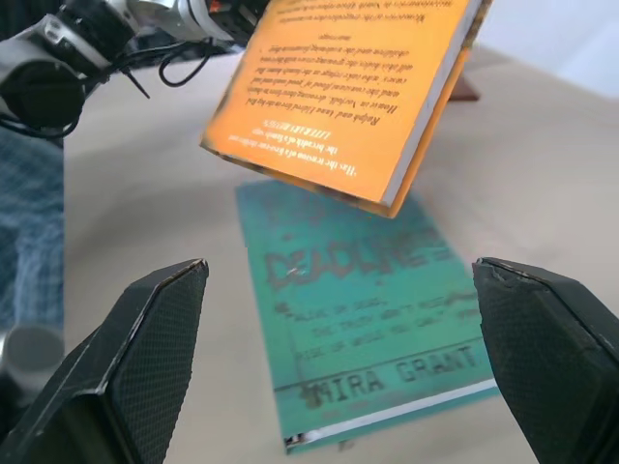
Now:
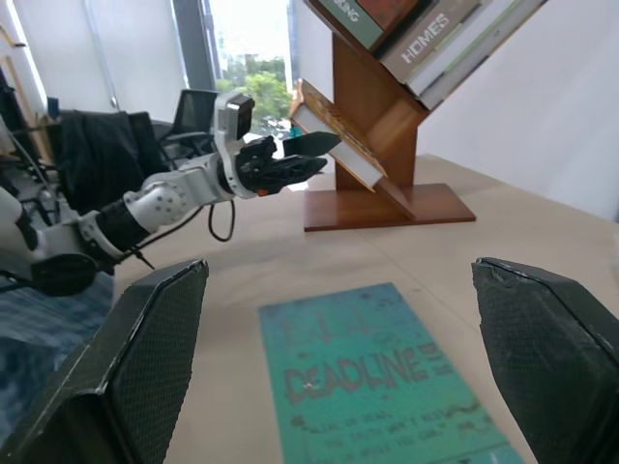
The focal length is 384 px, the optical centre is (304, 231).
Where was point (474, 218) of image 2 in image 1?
[479, 98]
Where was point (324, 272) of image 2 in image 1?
hidden
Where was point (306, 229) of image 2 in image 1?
hidden
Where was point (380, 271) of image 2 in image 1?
hidden
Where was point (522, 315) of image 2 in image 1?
on the gripper
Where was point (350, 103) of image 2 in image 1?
out of view
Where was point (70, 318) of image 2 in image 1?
[25, 200]
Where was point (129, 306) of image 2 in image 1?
on the gripper
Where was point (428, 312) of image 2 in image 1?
[426, 196]
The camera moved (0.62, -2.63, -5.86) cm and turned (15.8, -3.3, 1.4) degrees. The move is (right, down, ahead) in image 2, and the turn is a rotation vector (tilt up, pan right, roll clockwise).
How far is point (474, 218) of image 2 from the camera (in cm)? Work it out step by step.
Same point in image 1: (479, 98)
Lens distortion: small
Without the rotation = (479, 98) rotated by (-15.8, 3.3, -1.4) degrees = (494, 203)
Parallax in x = 494 - 474 = 20 px
Pixels from centre = 494 - 304 = 190 px
Depth = (focal length · move right - pixels from centre · move ahead) / parallax = (384 · 0.62 - 190 · (-5.86)) / 20 = (238.08 - (-1113.4)) / 20 = 1351.48 / 20 = 67.6 cm
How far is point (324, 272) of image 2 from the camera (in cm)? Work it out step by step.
Same point in image 1: hidden, so can't triangulate
Depth ≈ 55.1 cm
